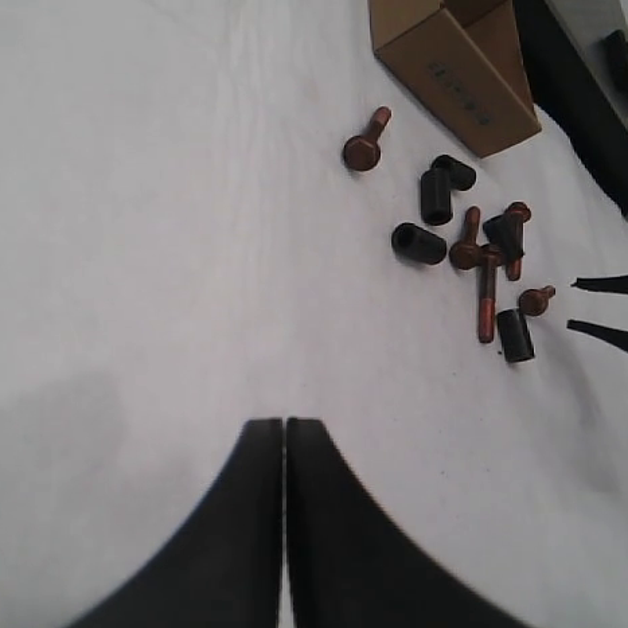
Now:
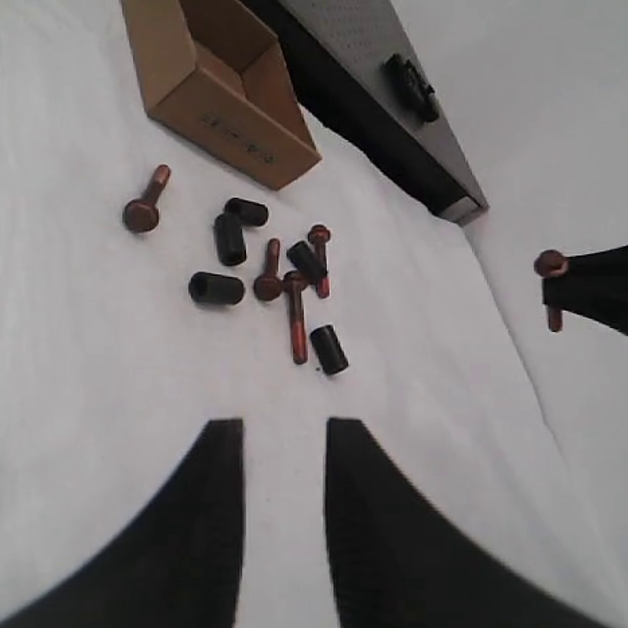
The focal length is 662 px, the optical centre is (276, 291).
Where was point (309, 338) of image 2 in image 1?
[496, 318]
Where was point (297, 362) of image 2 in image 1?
[482, 340]
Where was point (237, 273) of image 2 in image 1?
[438, 234]
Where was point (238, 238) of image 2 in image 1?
[446, 197]
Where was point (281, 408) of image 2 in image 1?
[463, 382]
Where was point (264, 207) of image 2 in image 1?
[473, 171]
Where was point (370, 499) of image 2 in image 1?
on the gripper
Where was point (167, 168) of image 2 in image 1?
[388, 111]
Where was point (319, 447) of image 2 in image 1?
[493, 432]
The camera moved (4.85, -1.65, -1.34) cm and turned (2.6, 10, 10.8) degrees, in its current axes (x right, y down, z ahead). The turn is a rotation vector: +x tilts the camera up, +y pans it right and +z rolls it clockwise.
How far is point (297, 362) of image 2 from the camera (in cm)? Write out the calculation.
In image 1: (482, 340)
Lens distortion: small
Corrected for the turn = (482, 340) rotated by (-2.6, -10, -10.8) degrees = (370, 340)
Shift in x = 370 - 297 = 73 px
Pixels from centre = 370 - 276 = 94 px
Depth = (focal length * move right - pixels from centre * move ahead) / shift = (662 * 4.85 - 94 * (-1.34)) / 73 = (3210.7 - (-125.96)) / 73 = 3336.66 / 73 = 45.7 cm
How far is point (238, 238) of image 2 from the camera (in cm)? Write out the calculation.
In image 1: (446, 197)
Lens distortion: small
Corrected for the turn = (446, 197) rotated by (-2.6, -10, -10.8) degrees = (310, 211)
Shift in x = 310 - 238 = 72 px
Pixels from centre = 310 - 276 = 34 px
Depth = (focal length * move right - pixels from centre * move ahead) / shift = (662 * 4.85 - 34 * (-1.34)) / 72 = (3210.7 - (-45.56)) / 72 = 3256.26 / 72 = 45.2 cm
